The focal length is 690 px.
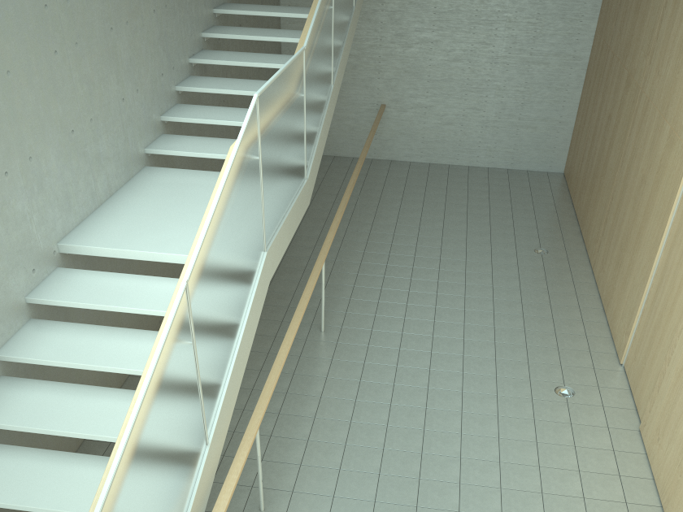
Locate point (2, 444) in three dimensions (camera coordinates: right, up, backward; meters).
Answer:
(-2.28, -1.23, -4.50)

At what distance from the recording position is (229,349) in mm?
4275

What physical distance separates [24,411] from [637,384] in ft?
16.9

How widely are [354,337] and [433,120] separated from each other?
592 centimetres

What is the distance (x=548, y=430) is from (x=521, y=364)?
106 cm

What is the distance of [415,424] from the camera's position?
5909mm

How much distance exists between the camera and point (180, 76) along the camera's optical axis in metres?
7.75

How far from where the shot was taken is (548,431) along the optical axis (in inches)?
231

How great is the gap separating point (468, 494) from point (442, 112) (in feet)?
26.6

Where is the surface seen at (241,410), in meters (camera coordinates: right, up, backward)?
(-0.89, -1.34, -6.04)

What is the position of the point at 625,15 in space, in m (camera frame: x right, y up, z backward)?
(3.44, 2.79, -9.48)

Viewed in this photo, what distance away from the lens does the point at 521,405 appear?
6.20 m

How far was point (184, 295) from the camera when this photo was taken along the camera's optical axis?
346 cm

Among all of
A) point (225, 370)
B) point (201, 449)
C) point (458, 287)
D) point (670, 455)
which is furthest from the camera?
point (458, 287)

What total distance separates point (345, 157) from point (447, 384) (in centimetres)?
681

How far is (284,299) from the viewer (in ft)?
26.1

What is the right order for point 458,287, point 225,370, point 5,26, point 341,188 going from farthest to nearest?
point 341,188 > point 458,287 > point 5,26 > point 225,370

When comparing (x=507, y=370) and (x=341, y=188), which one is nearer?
(x=507, y=370)

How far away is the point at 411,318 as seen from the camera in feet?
25.0

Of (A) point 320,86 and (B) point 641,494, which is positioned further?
(A) point 320,86

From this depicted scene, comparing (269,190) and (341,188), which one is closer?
(269,190)

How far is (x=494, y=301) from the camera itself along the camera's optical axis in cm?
805

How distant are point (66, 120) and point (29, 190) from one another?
2.39ft
